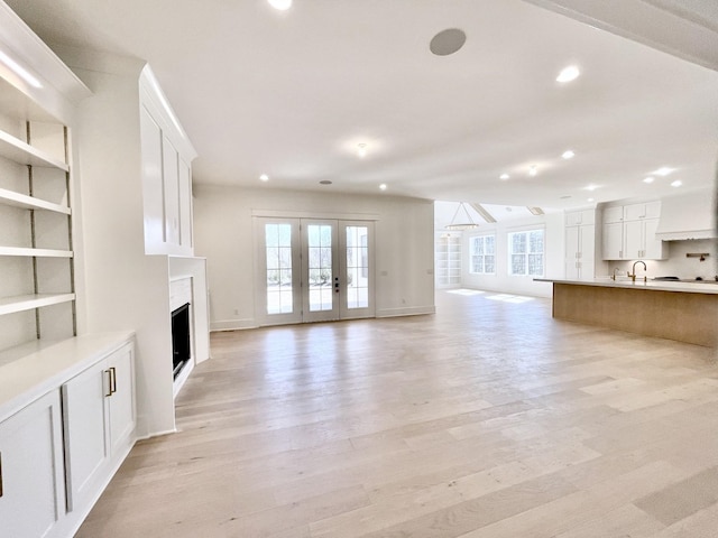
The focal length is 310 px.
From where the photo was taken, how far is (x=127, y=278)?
2.26 metres

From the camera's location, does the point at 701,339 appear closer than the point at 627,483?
No

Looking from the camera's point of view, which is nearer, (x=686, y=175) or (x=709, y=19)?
(x=709, y=19)

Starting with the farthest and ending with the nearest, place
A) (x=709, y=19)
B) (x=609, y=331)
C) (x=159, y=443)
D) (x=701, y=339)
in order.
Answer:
(x=609, y=331), (x=701, y=339), (x=159, y=443), (x=709, y=19)

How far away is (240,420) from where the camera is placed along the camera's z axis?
253 cm

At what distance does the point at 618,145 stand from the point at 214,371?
582 centimetres

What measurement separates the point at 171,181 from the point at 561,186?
686 centimetres

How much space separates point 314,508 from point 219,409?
1.47m

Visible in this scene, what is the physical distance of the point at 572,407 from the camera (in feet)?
8.69

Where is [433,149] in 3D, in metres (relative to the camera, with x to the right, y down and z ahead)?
(0.99, -1.58, 4.12)

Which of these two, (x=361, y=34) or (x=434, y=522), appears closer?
(x=434, y=522)

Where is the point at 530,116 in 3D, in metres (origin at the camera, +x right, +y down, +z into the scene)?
(1.74, -1.56, 3.16)

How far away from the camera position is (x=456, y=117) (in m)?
3.18

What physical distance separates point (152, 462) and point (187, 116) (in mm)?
3007

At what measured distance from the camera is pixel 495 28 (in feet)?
6.42

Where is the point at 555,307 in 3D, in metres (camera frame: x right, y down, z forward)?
(4.27, 0.84, 6.75)

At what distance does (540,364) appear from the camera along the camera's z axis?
3.72 meters

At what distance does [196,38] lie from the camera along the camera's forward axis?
2049 millimetres

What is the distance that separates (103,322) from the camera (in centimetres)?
221

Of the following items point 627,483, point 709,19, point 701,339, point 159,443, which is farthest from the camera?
point 701,339

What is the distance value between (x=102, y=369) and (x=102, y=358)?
66mm

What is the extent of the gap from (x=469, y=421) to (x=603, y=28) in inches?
97.4

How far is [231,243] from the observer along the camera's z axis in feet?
19.4
